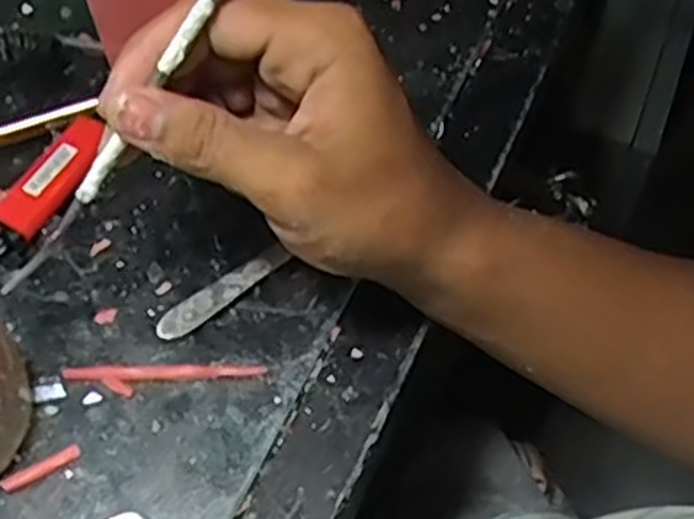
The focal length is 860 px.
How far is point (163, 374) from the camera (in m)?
0.339
